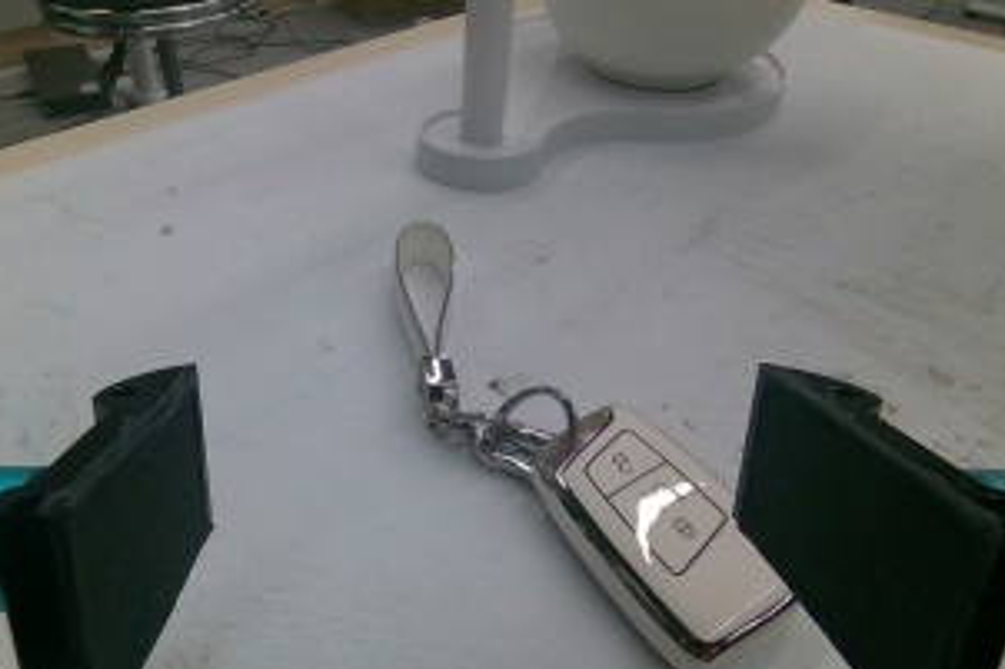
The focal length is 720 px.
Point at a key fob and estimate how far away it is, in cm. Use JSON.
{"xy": [640, 507], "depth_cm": 16.9}
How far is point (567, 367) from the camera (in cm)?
23.0
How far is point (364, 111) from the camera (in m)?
0.382
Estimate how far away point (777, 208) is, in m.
0.314
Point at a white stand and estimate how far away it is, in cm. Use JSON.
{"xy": [490, 141], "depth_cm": 32.3}
